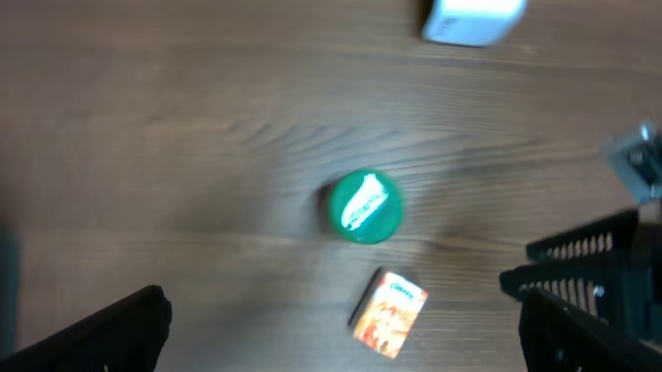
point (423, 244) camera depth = 37.8 cm
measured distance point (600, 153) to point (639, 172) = 28.6 cm
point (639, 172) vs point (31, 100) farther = point (31, 100)
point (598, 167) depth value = 41.5 cm
